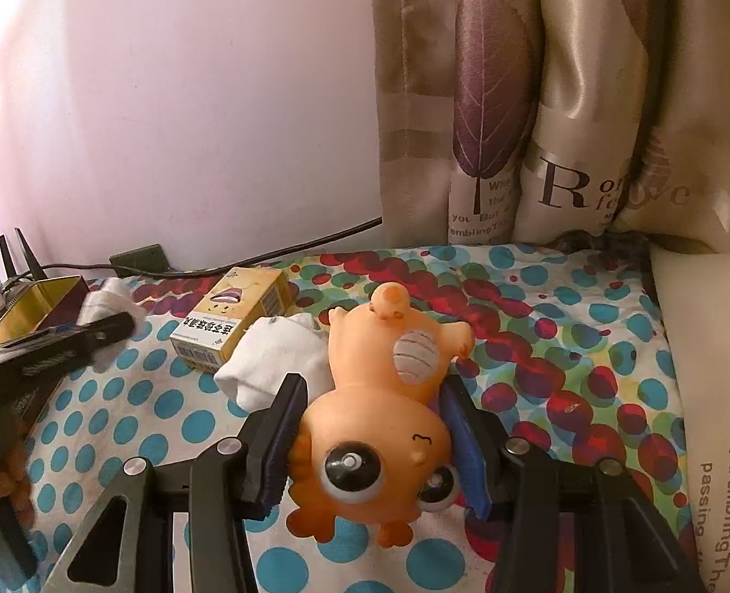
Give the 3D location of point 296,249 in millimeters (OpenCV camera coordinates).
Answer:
(-62, -43, 294)

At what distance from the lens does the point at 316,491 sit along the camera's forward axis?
8.0 centimetres

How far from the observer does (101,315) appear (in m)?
0.174

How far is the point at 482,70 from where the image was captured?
169 millimetres

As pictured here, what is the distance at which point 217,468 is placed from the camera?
2.60 inches

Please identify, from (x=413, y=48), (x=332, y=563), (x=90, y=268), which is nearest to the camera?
(x=332, y=563)

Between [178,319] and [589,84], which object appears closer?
[589,84]

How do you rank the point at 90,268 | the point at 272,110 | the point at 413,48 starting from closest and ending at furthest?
the point at 413,48 → the point at 272,110 → the point at 90,268

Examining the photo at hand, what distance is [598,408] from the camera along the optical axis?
142 millimetres

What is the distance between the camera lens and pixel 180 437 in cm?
16.3

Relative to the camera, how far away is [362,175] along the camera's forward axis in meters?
0.273

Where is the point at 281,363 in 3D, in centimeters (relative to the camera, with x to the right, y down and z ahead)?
(-4.1, 3.2, 15.5)

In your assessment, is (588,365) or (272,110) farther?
(272,110)

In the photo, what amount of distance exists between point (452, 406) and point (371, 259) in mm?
203

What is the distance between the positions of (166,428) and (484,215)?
11.00 inches

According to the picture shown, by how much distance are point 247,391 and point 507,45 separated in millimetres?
254

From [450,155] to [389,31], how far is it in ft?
0.370

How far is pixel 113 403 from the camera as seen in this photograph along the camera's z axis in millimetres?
185

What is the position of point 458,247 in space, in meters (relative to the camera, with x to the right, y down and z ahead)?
(0.079, -0.041, 0.273)

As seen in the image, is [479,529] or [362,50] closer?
[479,529]

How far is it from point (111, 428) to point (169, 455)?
0.210 ft

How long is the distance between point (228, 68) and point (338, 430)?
29.0 cm

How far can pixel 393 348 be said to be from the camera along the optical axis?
10.3cm
